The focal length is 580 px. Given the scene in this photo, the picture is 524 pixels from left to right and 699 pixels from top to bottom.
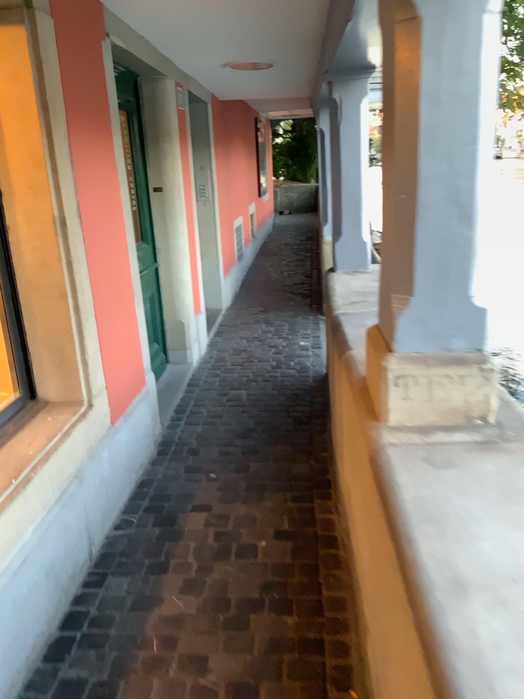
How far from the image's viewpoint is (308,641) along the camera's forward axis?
1743mm

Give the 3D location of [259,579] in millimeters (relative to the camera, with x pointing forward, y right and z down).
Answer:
(2023, -5, 823)

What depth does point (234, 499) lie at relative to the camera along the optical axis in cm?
253

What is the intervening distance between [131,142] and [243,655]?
3.10 meters

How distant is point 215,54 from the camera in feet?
11.9

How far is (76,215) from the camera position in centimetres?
211

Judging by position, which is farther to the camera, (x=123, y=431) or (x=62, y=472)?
(x=123, y=431)

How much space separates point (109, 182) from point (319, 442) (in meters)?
1.63

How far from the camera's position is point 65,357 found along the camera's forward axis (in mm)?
2199

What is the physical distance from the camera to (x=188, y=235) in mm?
4406

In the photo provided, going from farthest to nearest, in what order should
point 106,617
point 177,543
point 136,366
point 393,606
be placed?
point 136,366
point 177,543
point 106,617
point 393,606

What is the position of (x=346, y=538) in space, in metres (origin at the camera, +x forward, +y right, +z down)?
(1.71, 0.25, 0.58)

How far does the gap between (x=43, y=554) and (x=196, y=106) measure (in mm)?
3915

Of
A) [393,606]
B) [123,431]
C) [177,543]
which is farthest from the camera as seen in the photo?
[123,431]

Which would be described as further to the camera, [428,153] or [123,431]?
[123,431]

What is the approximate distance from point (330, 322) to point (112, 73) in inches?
59.8

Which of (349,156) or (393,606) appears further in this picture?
(349,156)

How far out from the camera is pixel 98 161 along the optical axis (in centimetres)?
243

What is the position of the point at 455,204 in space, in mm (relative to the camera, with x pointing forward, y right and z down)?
(1375, 460, -324)

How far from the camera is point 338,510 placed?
1.79m

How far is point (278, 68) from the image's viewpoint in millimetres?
4160

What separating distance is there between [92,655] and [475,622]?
1.30 meters

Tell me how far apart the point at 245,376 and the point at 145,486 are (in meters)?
1.49
